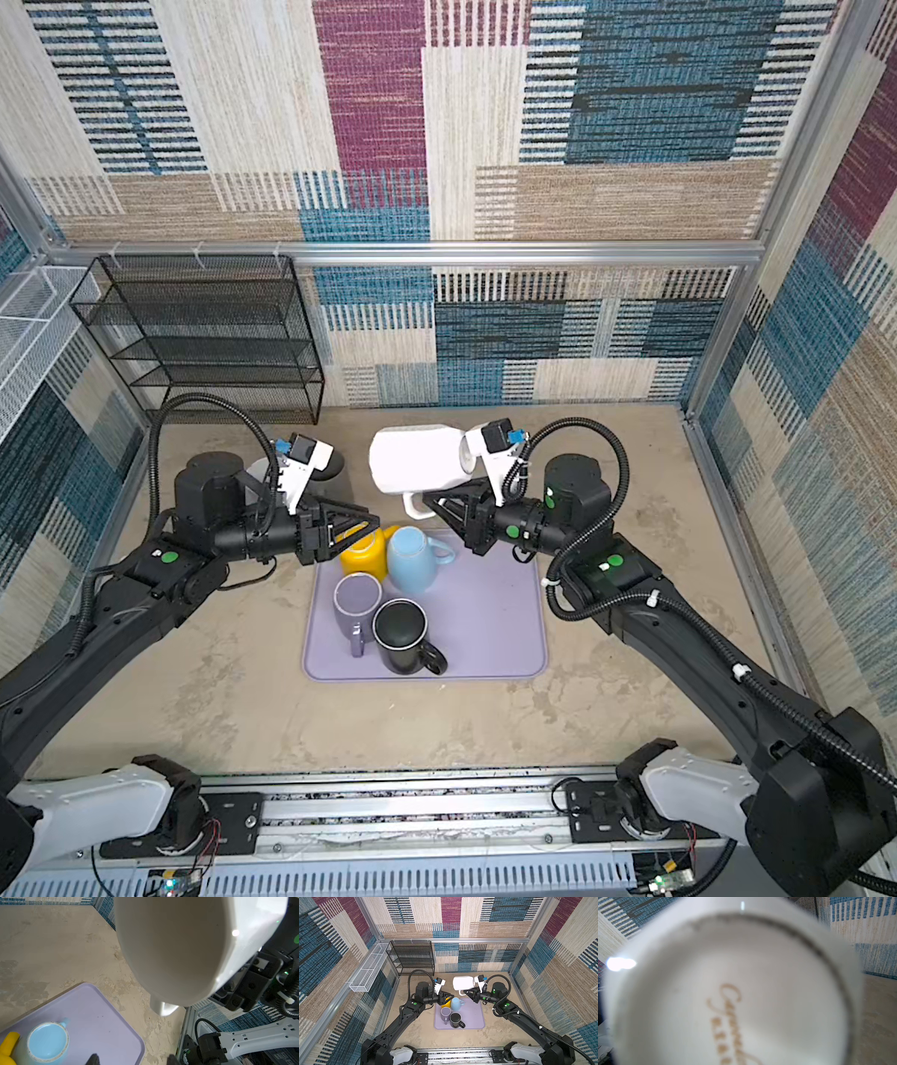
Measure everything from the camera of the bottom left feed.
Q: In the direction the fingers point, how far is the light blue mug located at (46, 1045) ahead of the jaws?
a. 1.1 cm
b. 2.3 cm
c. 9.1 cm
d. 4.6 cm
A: c
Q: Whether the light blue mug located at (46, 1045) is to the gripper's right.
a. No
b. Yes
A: a
